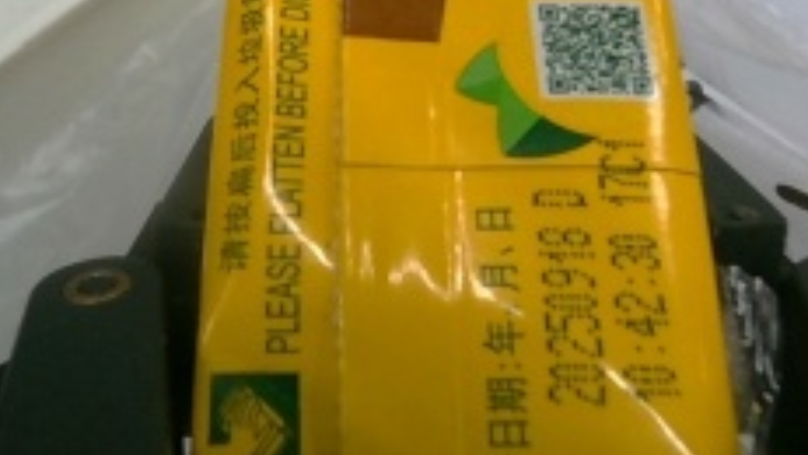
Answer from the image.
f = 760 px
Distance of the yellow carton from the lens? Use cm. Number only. 6.6
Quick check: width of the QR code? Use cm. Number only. 1.1
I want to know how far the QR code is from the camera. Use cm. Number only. 7.7
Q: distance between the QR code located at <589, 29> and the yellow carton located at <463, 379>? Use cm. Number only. 3.7
